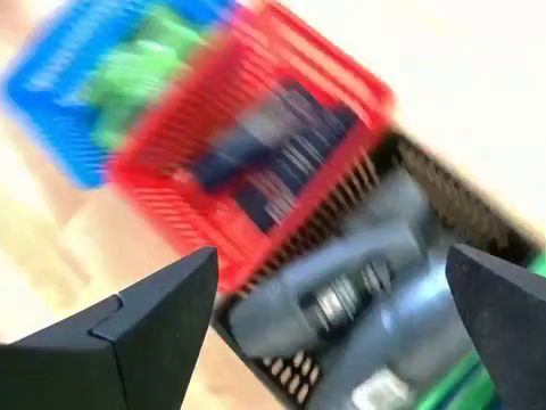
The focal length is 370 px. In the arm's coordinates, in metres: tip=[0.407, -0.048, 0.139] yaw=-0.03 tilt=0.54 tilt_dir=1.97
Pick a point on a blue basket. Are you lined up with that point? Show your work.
Blue basket: pixel (94, 23)
Spot straight below the gripper: (367, 262)
Offset right in the picture ≈ -0.189 m
Offset up in the picture ≈ 0.165 m
Picture right, in the arm's axes = (cos(yaw), sin(yaw)) = (cos(-0.03), sin(-0.03)) = (1.000, -0.030)
Picture up, in the arm's axes = (-sin(yaw), cos(yaw)) = (0.030, 1.000)
Move = offset right × picture right + offset up × picture up = -0.189 × (1.000, -0.030) + 0.165 × (0.030, 1.000) = (-0.184, 0.171) m
Goal = tip + move = (0.407, -0.048) + (-0.184, 0.171) = (0.223, 0.123) m
Length of the move = √((-0.184)² + 0.171²) = 0.251 m
Lined up (within 0.02 m)? 0.251 ≥ 0.02, so no
